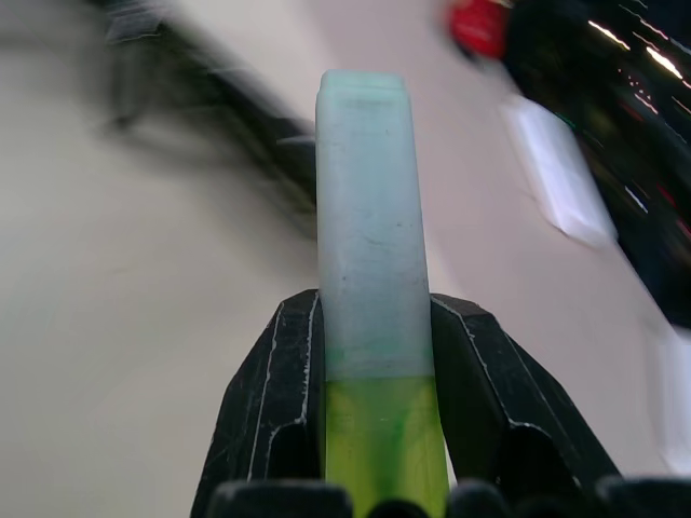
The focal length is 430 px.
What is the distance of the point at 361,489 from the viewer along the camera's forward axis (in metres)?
0.078

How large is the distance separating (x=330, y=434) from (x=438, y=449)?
21 mm

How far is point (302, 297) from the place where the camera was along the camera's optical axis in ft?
0.297

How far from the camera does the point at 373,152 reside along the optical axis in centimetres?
10.1

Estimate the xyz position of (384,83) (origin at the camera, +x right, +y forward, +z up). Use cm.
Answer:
(1.1, 10.9, 4.5)

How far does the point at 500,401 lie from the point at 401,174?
0.188 feet

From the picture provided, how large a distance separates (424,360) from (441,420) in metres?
0.012

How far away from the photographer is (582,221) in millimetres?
505

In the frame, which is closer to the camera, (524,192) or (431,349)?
(431,349)

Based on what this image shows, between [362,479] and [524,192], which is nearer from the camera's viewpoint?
[362,479]

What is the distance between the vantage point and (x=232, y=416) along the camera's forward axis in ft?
0.199

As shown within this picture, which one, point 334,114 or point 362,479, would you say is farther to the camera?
point 334,114

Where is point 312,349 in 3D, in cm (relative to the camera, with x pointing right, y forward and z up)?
(-0.5, 7.1, -1.5)

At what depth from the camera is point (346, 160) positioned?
0.328ft

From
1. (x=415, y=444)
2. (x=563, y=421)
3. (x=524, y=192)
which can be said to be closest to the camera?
(x=563, y=421)

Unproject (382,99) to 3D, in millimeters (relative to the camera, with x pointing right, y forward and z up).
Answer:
(11, 107, 40)

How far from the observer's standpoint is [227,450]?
0.057 m

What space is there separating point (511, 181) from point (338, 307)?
0.464 meters

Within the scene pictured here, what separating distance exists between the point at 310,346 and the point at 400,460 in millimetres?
30

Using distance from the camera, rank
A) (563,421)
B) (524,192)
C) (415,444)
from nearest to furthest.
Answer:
(563,421) < (415,444) < (524,192)

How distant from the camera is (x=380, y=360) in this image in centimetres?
8.4

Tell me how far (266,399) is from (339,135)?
2.58 inches

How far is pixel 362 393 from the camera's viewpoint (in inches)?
3.24
